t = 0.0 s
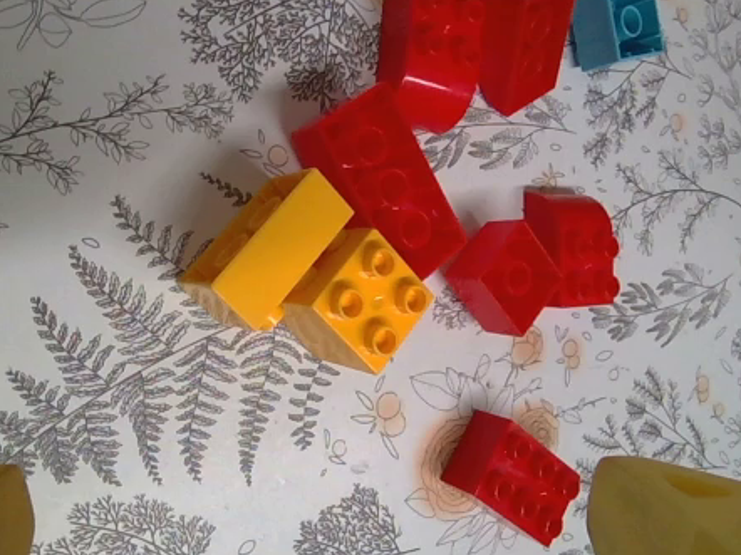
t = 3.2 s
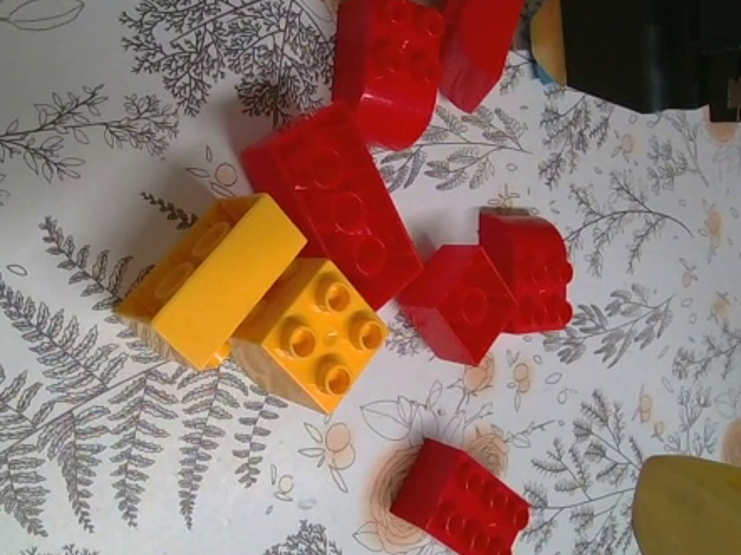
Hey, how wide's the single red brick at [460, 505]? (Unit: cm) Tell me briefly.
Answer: About 3 cm.
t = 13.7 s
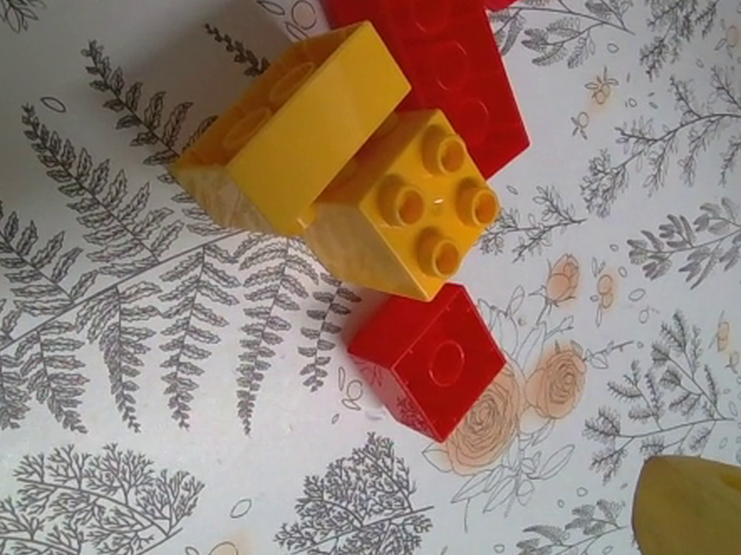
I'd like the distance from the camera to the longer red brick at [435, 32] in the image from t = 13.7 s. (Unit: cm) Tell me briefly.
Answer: Roughly 16 cm.
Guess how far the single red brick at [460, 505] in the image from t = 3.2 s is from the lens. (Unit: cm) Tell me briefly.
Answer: The depth is 24 cm.
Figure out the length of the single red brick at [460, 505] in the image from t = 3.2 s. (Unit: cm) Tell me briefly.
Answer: I'd guess 5 cm.
